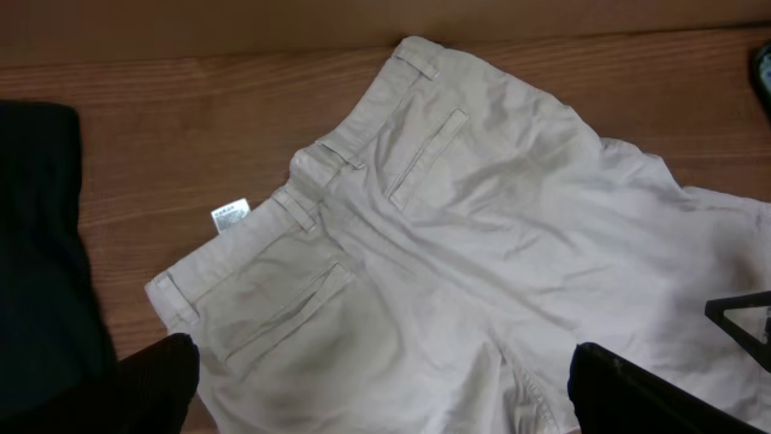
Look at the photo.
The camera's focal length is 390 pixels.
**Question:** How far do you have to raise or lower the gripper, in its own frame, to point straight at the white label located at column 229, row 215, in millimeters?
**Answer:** The gripper's vertical error to the white label located at column 229, row 215, expressed in its own frame, is 101 mm down.

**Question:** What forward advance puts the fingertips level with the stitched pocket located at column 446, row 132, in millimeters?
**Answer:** 364 mm forward.

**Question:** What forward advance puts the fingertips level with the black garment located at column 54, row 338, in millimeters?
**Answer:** 193 mm forward.

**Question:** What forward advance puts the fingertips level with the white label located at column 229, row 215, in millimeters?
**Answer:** 290 mm forward.

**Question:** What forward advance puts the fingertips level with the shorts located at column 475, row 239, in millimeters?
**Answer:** 297 mm forward.

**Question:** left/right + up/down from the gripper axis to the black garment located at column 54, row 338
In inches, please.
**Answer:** To center the black garment located at column 54, row 338 on the tool axis, the gripper moves 11.8 in left and 7.0 in down.

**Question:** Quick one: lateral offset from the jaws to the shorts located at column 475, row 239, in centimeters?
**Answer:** 9.4 cm right, more or less.

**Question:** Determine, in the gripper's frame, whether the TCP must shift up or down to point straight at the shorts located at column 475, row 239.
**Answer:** In the end effector's frame, pointing straight at the shorts located at column 475, row 239 requires the gripper to move down.

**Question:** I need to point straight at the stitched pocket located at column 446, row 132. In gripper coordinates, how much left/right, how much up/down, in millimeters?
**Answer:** The gripper should go 66 mm right and 34 mm down.

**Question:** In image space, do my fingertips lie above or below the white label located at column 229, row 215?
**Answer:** The fingertips appear below the white label located at column 229, row 215 in the 2D image.

